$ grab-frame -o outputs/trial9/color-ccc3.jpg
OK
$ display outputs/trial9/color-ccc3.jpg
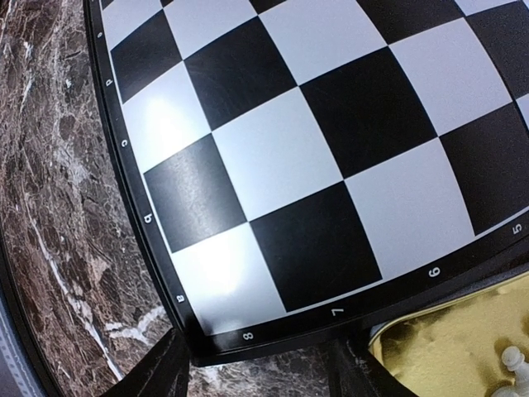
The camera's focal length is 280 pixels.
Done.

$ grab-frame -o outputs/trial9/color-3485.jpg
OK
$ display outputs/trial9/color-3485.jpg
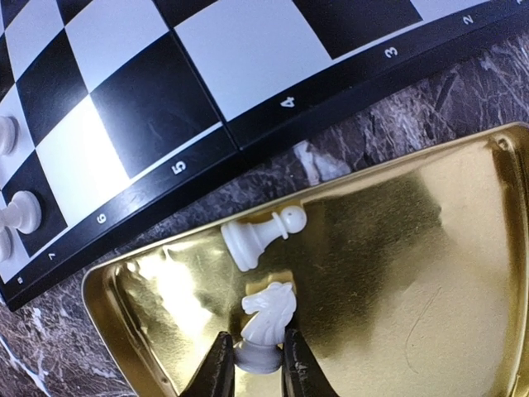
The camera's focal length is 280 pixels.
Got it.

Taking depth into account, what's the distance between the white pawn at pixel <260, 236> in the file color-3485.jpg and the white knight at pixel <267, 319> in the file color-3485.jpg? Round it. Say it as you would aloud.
Three centimetres.
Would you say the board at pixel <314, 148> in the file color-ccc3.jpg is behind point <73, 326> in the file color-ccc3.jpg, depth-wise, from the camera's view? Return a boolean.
False
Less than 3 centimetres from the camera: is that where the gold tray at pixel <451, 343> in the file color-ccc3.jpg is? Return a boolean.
False
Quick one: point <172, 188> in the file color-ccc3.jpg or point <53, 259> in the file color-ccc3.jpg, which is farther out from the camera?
Point <53, 259> in the file color-ccc3.jpg.
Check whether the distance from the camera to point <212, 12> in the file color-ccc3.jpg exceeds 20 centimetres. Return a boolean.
False
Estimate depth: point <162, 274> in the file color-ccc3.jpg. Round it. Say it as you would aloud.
Ten centimetres.
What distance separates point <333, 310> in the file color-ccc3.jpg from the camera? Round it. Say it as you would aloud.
Eight centimetres.
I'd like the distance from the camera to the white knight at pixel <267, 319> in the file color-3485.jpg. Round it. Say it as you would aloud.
Nine centimetres.
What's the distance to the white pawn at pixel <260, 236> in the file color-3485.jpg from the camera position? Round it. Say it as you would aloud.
Eight centimetres.
